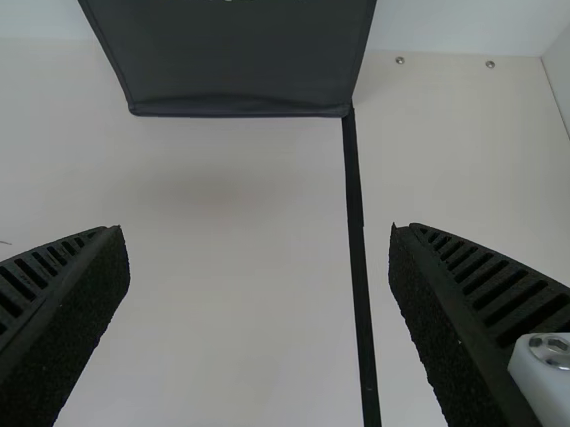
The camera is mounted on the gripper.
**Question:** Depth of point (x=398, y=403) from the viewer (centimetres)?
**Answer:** Roughly 39.3 cm.

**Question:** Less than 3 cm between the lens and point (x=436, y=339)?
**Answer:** No.

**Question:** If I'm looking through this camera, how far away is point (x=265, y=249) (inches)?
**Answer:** Roughly 17.9 in.

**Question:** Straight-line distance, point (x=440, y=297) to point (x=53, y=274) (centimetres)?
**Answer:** Roughly 8.6 cm.

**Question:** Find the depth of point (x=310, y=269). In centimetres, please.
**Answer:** Roughly 44.7 cm.

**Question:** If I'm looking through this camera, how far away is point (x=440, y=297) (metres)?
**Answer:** Roughly 0.082 m.

